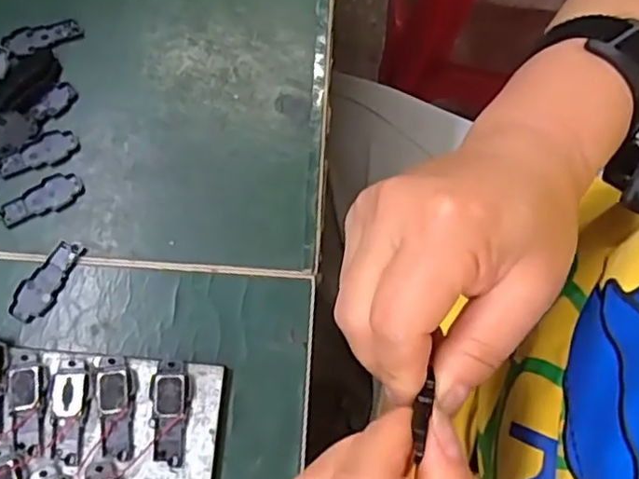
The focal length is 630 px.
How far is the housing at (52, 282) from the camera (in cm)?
27.3
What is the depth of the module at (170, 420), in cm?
24.7
